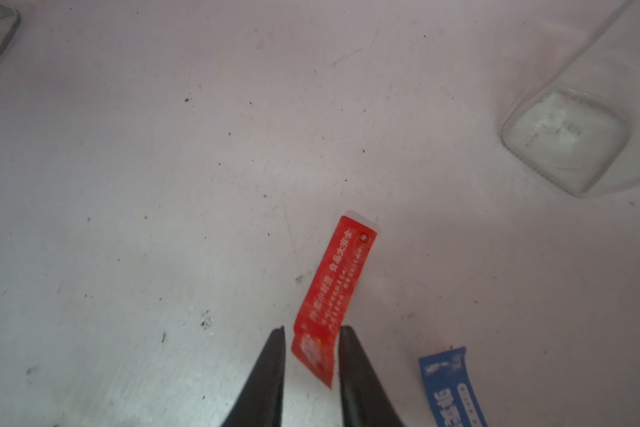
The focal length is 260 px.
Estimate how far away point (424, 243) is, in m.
0.138
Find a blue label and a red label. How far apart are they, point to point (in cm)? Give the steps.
Blue label: pixel (450, 388), depth ≈ 12.0 cm
Red label: pixel (334, 283), depth ≈ 13.5 cm
Offset in the image plane ≈ 6.6 cm
Depth offset = 13.5 - 12.0 = 1.5 cm
Straight-line distance = sqrt(offset in the image plane^2 + depth offset^2) = sqrt(6.6^2 + 1.5^2) = 6.8 cm
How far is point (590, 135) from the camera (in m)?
0.142
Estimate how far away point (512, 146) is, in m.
0.142
